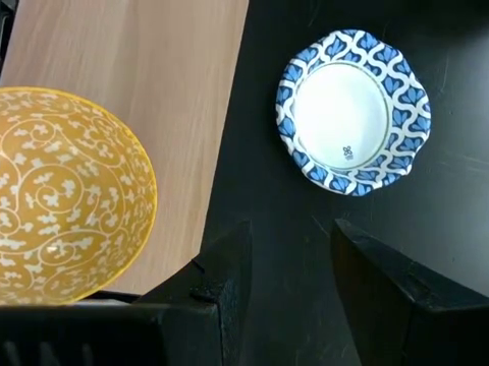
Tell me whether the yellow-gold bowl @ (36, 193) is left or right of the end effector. Left.
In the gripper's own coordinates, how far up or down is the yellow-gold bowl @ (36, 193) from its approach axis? Down: 2.4 cm.
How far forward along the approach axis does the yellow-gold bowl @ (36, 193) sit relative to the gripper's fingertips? ~9.7 cm.
